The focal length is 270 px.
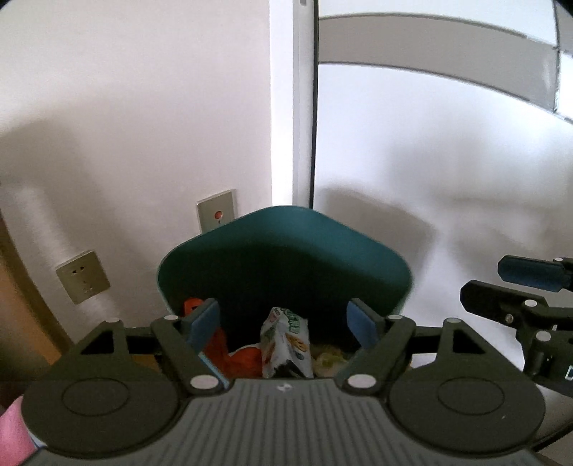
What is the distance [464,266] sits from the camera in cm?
42.6

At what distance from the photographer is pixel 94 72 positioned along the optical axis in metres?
0.248

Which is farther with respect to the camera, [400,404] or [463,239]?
[463,239]

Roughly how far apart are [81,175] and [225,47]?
0.321m

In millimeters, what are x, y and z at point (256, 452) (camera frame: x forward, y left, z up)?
(38, 6, -41)

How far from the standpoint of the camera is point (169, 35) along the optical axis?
0.989 feet

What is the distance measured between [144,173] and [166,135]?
0.071 meters

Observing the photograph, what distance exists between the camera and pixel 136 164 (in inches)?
14.12

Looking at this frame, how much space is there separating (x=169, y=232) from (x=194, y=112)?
0.711 feet

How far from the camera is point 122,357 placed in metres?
0.064

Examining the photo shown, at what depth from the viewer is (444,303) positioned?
1.596 feet

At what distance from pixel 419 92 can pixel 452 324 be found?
0.464 meters

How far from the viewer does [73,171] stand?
28.2 cm

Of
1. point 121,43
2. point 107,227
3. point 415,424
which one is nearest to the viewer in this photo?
point 415,424

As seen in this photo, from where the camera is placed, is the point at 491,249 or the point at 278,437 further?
the point at 491,249

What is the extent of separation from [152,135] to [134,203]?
0.112 metres

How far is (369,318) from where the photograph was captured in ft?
0.350

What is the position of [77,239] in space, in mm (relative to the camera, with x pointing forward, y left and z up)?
(316, 326, -4)

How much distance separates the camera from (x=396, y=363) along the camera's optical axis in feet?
0.221

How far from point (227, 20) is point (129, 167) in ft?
1.012

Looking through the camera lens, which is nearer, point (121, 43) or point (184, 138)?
point (121, 43)

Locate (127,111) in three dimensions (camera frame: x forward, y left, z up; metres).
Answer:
(0.314, 0.241, 0.188)

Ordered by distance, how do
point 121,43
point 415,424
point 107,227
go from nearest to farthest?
point 415,424, point 121,43, point 107,227
